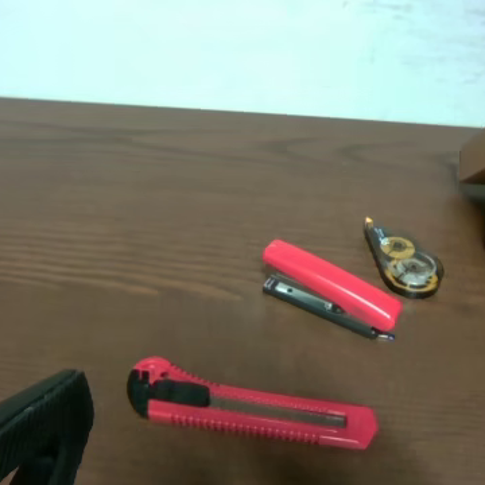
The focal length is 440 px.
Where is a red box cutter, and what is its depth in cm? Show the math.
Location: (174, 398)
Edges: (129, 382), (370, 440)
Size in the image = √((370 − 129)² + (440 − 382)²) = 248 px
Real size ≈ 14.0 cm
Depth = focal length × real size / size in the image = 440 × 14.0 / 248 = 24.8 cm
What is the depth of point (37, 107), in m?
0.578
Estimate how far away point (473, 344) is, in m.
0.304
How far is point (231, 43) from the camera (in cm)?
54.2
